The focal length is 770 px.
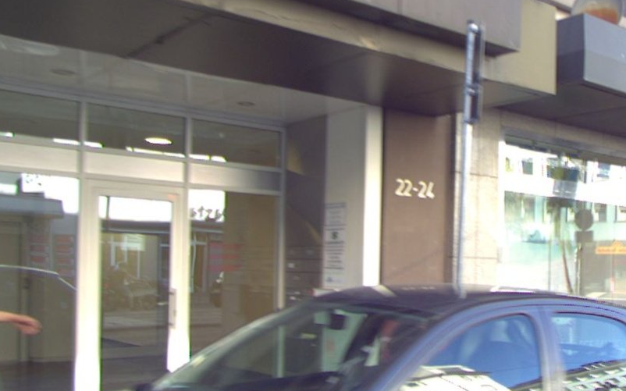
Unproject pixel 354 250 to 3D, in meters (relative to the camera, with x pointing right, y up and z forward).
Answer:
(0.42, -0.53, 7.68)

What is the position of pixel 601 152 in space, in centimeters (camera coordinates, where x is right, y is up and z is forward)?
(401, 58, 1055)

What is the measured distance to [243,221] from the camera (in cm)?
1102

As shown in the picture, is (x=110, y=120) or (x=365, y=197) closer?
(x=365, y=197)

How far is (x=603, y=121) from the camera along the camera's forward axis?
943cm

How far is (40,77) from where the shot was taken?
733 centimetres

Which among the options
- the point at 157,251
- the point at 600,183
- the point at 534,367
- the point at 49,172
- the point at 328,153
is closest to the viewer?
the point at 534,367

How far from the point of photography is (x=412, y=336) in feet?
9.39

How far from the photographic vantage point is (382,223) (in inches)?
302

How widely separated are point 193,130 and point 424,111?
2695 millimetres

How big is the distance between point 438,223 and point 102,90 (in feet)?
11.6

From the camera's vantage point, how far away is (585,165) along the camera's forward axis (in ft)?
36.4

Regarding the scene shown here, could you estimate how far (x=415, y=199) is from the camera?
7.89 m

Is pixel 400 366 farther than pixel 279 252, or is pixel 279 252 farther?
pixel 279 252

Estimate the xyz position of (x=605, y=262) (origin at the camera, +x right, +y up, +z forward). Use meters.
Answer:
(4.09, -0.89, 10.50)

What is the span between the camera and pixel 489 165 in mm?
8390

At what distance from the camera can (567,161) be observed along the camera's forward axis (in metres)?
10.1

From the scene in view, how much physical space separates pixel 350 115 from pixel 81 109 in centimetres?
275

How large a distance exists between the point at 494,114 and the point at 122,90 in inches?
152

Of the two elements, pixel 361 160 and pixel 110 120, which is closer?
pixel 361 160

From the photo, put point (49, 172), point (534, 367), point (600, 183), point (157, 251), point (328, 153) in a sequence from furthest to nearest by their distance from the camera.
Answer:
point (157, 251) → point (600, 183) → point (328, 153) → point (49, 172) → point (534, 367)

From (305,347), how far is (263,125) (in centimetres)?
586

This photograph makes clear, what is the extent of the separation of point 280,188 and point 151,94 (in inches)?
68.0
